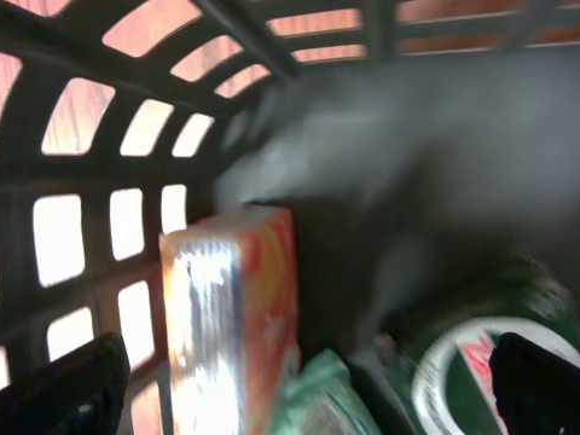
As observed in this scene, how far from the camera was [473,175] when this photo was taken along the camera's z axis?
13.8 centimetres

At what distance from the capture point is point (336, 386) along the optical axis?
0.15 m

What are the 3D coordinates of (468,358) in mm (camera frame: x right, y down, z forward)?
(60, 47, 128)

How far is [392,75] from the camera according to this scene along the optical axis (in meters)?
0.14

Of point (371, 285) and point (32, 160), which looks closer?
point (32, 160)

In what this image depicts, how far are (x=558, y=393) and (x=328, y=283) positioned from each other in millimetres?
98

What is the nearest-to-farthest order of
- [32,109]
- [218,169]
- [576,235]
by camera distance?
[32,109] < [576,235] < [218,169]

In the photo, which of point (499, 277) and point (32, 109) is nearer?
point (32, 109)

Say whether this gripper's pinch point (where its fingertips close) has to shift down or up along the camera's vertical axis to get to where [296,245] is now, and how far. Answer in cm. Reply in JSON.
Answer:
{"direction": "up", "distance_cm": 2.2}

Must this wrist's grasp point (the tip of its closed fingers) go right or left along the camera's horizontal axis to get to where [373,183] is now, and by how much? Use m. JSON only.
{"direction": "right", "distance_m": 0.029}

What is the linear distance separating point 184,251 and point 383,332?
0.285ft

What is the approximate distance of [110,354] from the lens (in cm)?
9.2

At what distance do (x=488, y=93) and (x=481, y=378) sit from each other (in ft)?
0.32

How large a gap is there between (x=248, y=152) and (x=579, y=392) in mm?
129

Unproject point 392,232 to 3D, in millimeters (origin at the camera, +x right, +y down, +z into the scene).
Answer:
(39, 6, 150)

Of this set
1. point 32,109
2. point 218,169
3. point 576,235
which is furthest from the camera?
point 218,169

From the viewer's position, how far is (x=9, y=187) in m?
0.09

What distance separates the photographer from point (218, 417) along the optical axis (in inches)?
4.60

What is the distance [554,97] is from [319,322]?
0.389ft

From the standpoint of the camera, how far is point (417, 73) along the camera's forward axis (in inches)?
5.49

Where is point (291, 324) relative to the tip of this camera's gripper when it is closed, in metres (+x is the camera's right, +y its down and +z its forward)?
(-0.002, 0.008, 0.058)

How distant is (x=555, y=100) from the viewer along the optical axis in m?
0.13

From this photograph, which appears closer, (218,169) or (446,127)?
(446,127)

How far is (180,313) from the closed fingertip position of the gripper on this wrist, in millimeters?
41

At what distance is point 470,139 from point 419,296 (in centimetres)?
6.1

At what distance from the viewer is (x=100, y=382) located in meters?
0.09

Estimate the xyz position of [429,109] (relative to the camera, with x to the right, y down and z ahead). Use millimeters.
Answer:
(51, -39, 140)
